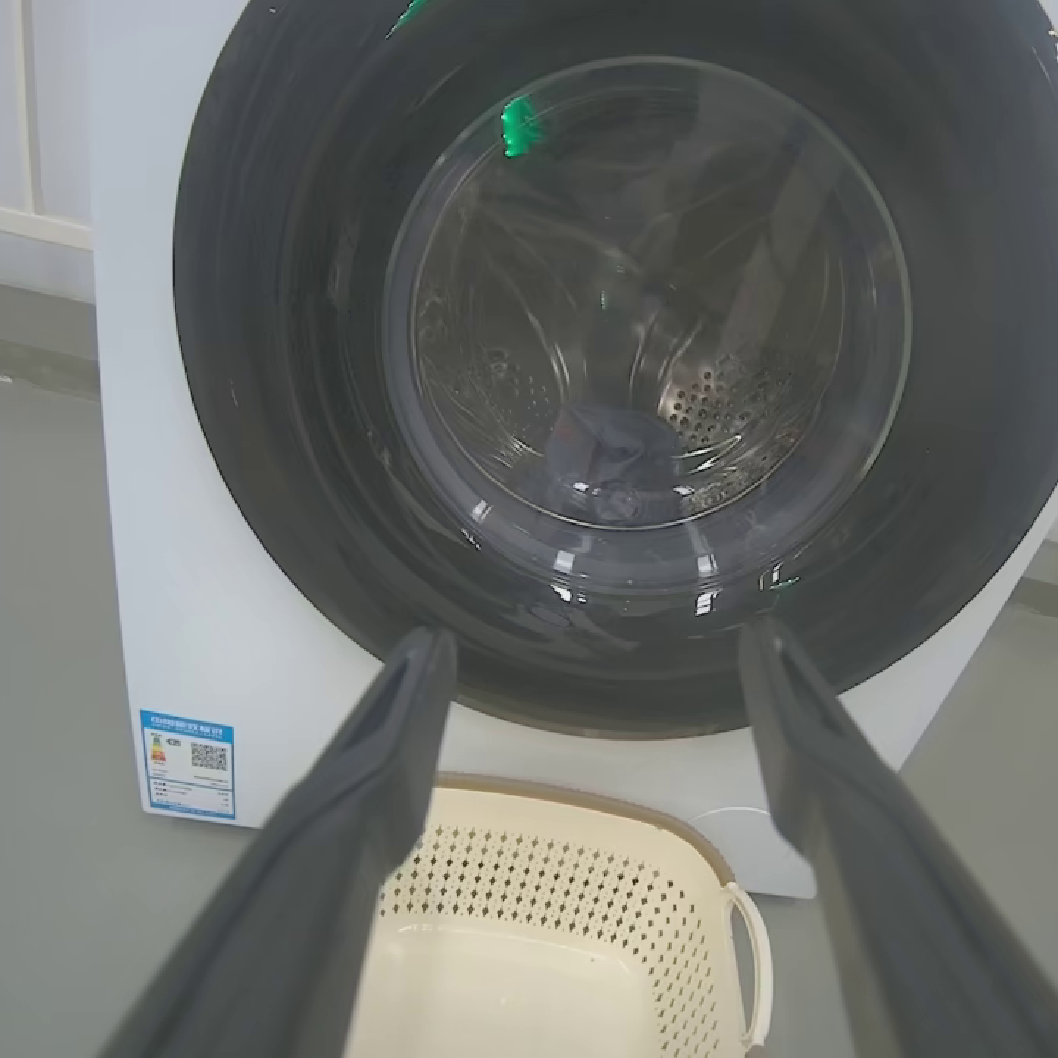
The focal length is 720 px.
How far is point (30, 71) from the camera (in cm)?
86.3
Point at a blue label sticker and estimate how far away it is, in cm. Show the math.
Location: (188, 761)
Edge pixels: (144, 764), (234, 764)
Size in pixels = 234 − 144 = 90 px
Actual size ≈ 6.8 cm
Distance from the camera = focal length × actual size / size in pixels = 720 × 6.8 / 90 = 54.4 cm
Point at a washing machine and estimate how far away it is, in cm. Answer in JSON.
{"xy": [634, 306], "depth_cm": 42.1}
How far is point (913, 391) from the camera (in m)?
0.398
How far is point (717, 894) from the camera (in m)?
0.495
